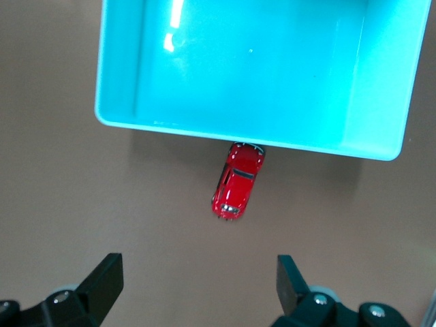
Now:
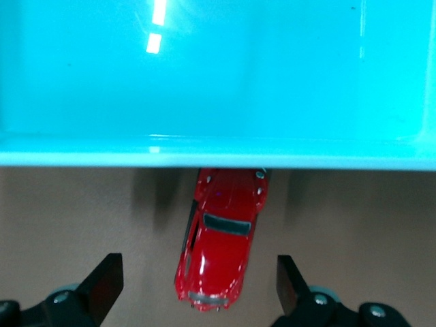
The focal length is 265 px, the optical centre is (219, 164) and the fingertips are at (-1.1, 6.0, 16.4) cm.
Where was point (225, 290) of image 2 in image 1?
[239, 205]
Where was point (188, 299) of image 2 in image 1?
[217, 209]
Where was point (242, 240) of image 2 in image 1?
[249, 182]
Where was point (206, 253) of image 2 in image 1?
[232, 186]
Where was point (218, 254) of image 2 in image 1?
[237, 187]
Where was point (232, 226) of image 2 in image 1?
[245, 175]
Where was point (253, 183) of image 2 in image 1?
[256, 157]
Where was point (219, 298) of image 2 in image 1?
[235, 209]
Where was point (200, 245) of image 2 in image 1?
[229, 182]
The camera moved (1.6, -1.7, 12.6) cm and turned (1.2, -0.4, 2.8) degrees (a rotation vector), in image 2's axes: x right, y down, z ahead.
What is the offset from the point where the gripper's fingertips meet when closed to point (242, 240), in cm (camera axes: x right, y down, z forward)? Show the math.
Match in image 1: (249, 182)
Lens distortion: small
Without the rotation = (249, 182) rotated by (-1.2, 0.4, -2.8) degrees = (252, 186)
Disparity in y = 186 - 240 = -54 px
Pixels from centre = 186 - 164 = 22 px
Depth = (focal length × move down - pixels from centre × move ahead) / disparity = (265 × (-1.7) - 22 × 12.6) / (-54) = (-450.5 - 277.2) / (-54) = -727.7 / (-54) = 13.5 cm
Right of the camera = (x - centre x) × depth / focal length = (242 - 219) × 13.5 / 265 = 1.2 cm
Down from the camera = (y - centre y) × depth / focal length = (240 - 164) × 13.5 / 265 = 3.9 cm
From the fingertips = (right, down, depth) - fingertips = (1.2, 3.9, 13.5) - (-1.1, 6.0, 16.4) = (2.3, -2.1, -2.9) cm
Between the fingers? no
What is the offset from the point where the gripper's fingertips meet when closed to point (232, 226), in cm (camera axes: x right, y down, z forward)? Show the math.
Match in image 1: (245, 175)
Lens distortion: small
Without the rotation = (245, 175) rotated by (-1.2, 0.4, -2.8) degrees = (248, 179)
Disparity in y = 179 - 226 = -47 px
Pixels from centre = 179 - 164 = 15 px
Depth = (focal length × move down - pixels from centre × move ahead) / disparity = (265 × (-1.7) - 15 × 12.6) / (-47) = (-450.5 - 189) / (-47) = -639.5 / (-47) = 13.6 cm
Right of the camera = (x - centre x) × depth / focal length = (232 - 219) × 13.6 / 265 = 0.7 cm
Down from the camera = (y - centre y) × depth / focal length = (226 - 164) × 13.6 / 265 = 3.2 cm
From the fingertips = (right, down, depth) - fingertips = (0.7, 3.2, 13.6) - (-1.1, 6.0, 16.4) = (1.8, -2.8, -2.8) cm
Between the fingers? no
